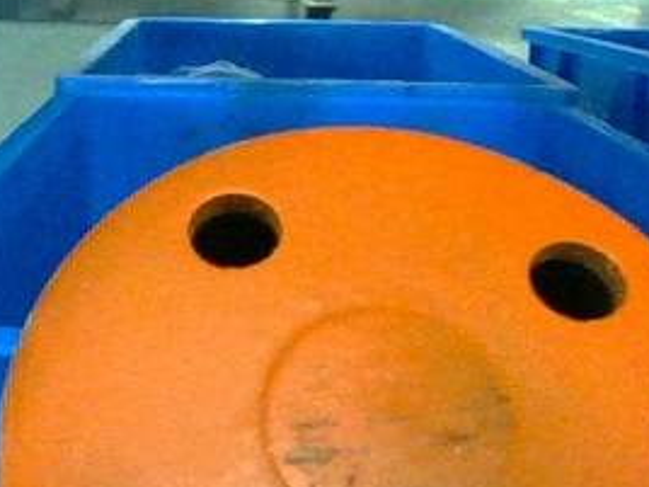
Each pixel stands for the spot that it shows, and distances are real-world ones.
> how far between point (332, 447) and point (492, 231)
Around 1.9 centimeters.
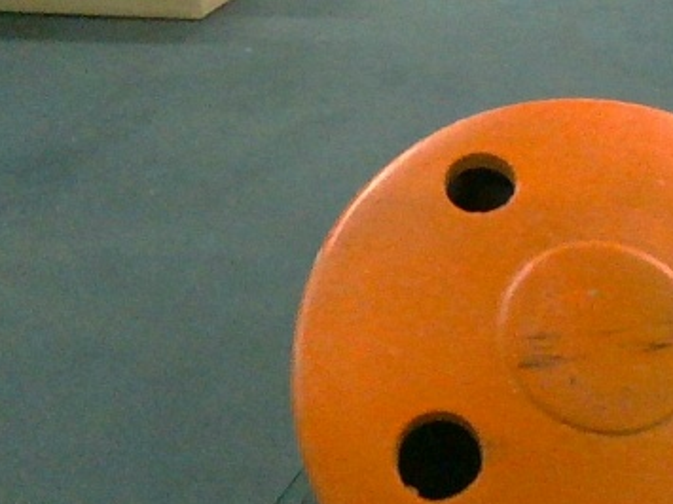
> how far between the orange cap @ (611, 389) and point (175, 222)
Around 62.8 centimeters.
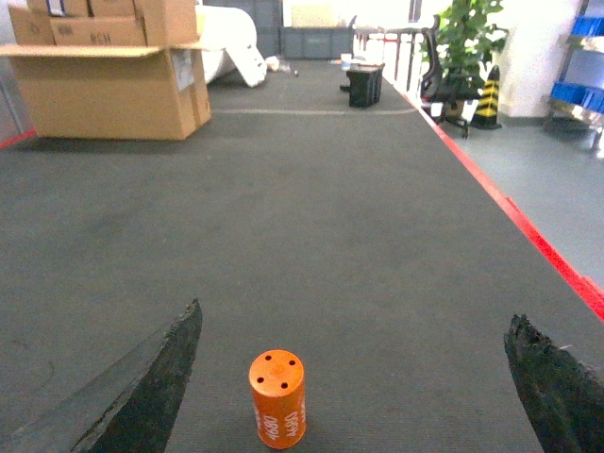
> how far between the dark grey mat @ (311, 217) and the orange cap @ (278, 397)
Around 44.9 centimeters.
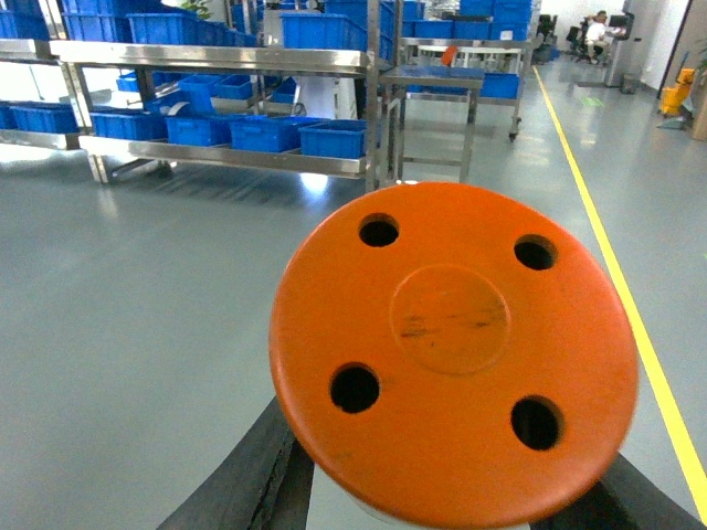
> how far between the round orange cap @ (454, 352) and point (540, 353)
Around 1.5 centimeters.
